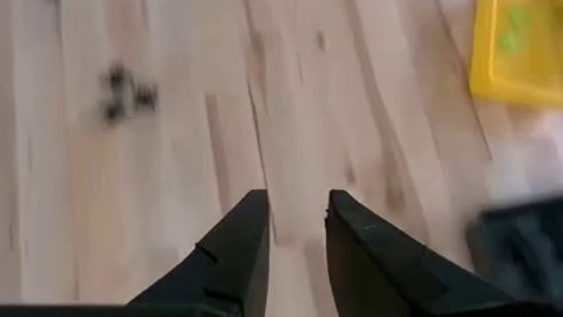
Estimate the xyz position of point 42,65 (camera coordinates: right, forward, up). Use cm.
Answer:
(-23.0, 41.1, 8.9)

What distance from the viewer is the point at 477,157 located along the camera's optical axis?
450 mm

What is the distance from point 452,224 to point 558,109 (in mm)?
178

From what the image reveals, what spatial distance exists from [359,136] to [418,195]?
81 millimetres

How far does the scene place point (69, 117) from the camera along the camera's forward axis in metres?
0.404

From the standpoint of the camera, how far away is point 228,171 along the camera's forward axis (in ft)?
1.358

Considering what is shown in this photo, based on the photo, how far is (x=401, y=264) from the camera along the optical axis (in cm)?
7.2

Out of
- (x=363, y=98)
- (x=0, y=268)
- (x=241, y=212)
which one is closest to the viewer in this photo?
(x=241, y=212)

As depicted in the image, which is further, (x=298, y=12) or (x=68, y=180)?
(x=298, y=12)

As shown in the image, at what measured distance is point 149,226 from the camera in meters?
0.394

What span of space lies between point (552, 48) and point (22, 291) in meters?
0.577

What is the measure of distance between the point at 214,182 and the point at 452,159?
0.775 ft

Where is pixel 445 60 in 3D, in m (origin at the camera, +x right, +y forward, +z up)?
(0.174, 0.469, 0.104)

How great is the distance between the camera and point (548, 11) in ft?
1.620

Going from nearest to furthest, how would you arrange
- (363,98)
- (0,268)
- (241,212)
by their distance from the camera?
1. (241,212)
2. (0,268)
3. (363,98)

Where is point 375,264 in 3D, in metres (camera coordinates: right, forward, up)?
(0.016, 0.075, -0.018)

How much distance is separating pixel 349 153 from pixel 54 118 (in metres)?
0.282

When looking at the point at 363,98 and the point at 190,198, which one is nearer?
the point at 190,198

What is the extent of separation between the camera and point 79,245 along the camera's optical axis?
38.2 cm

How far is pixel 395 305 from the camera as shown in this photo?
69 mm

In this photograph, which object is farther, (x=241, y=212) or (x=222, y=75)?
(x=222, y=75)

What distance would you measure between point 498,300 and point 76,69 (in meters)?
0.432

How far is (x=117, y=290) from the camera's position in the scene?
379 mm
